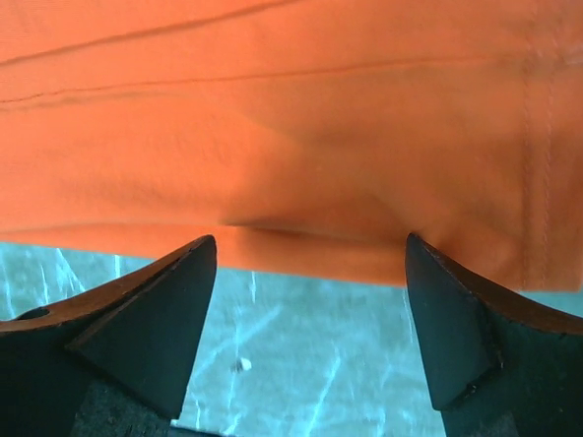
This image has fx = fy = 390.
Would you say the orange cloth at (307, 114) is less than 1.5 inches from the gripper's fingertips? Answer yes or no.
No
